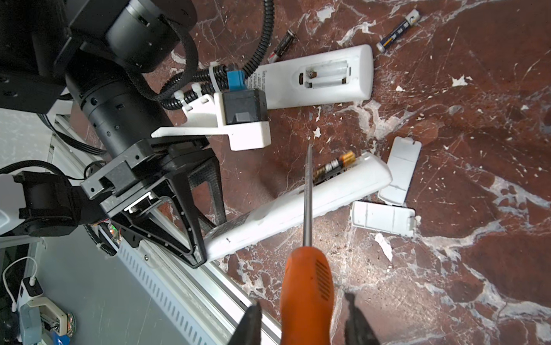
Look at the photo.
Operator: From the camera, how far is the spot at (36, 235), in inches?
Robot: Approx. 16.0 inches
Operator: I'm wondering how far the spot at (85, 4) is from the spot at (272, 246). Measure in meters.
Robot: Approx. 0.269 meters
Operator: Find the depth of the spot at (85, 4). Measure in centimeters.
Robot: Approx. 17.9 centimeters
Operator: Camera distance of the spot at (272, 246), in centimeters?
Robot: Approx. 33.0 centimeters
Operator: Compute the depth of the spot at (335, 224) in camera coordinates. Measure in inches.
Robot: Approx. 11.1 inches
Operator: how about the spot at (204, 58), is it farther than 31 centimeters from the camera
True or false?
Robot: True
